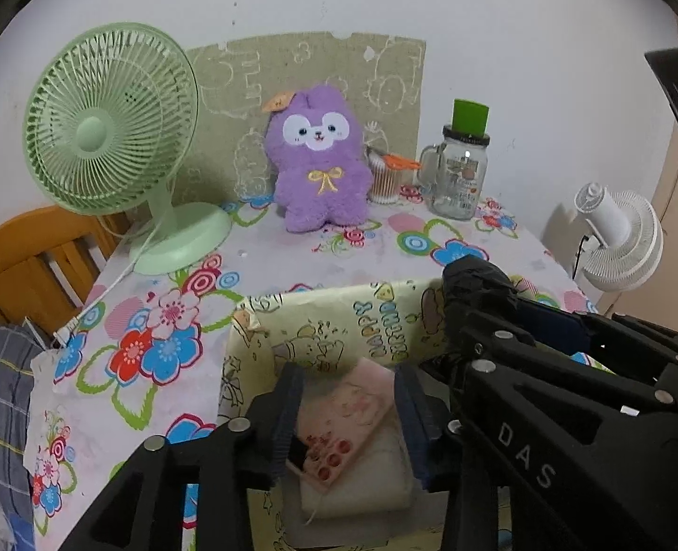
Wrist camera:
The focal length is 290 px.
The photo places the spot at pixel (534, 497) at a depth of three centimetres.
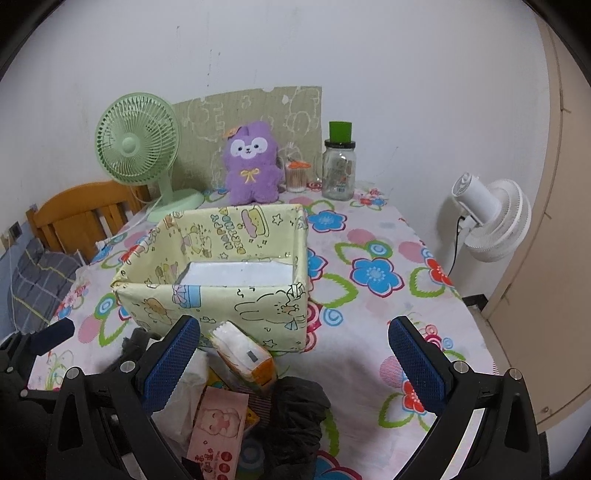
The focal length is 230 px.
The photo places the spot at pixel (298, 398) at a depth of sixteen centimetres.
